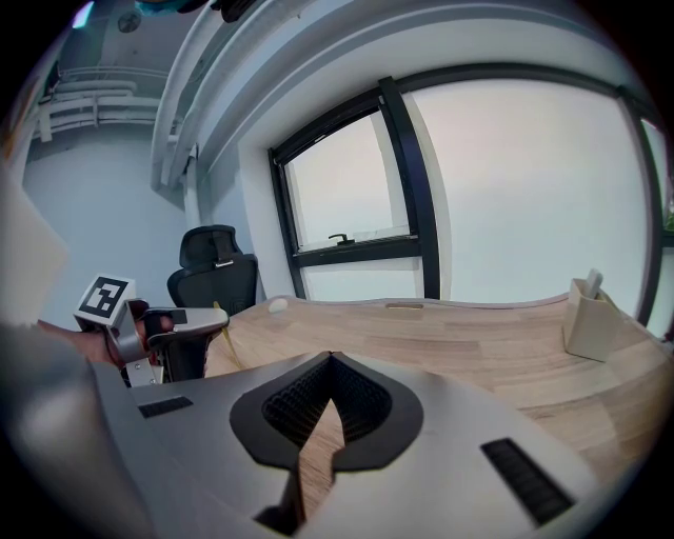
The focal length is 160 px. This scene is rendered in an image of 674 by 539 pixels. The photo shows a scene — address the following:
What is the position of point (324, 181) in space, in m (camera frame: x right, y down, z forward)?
(-0.072, -0.539, 0.887)

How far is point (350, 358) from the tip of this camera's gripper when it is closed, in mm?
20

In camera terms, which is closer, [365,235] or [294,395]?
[294,395]

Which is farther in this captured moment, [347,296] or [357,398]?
[347,296]

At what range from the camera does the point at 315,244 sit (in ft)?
3.408

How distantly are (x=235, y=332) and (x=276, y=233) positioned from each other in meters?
0.716

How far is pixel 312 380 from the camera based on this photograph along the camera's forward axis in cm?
8.3

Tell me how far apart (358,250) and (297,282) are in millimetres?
514

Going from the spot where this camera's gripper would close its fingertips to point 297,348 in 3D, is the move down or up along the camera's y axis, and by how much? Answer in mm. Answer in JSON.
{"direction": "down", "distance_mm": 135}

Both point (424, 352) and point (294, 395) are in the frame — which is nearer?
point (294, 395)

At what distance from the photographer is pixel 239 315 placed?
0.619m

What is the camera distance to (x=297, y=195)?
1022 millimetres

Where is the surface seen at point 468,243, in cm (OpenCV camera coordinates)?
(58.9, -12.1, 59.1)

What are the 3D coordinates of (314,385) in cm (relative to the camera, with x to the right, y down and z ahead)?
(-1.4, 7.0, 8.4)

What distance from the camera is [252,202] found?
0.866 m

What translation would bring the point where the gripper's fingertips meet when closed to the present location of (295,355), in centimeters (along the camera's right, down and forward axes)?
(-8.7, 14.0, 22.5)

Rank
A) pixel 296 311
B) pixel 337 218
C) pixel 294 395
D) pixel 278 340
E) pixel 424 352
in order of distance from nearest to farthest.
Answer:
pixel 294 395
pixel 424 352
pixel 278 340
pixel 296 311
pixel 337 218

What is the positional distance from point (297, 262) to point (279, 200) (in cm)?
45.3

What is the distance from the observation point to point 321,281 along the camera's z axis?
3.531ft

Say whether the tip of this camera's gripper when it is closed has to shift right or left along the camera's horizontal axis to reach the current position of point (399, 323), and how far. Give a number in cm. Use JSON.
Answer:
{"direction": "right", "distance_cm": 16.7}

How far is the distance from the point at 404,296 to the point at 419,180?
56.4 centimetres

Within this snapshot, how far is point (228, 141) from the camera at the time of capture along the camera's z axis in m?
0.839

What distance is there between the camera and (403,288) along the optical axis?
2.614ft

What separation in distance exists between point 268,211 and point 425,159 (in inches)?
36.68

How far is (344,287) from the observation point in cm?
99.1

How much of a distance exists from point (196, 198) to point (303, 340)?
4.679 feet

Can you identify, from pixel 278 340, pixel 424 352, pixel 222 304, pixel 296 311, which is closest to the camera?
pixel 424 352
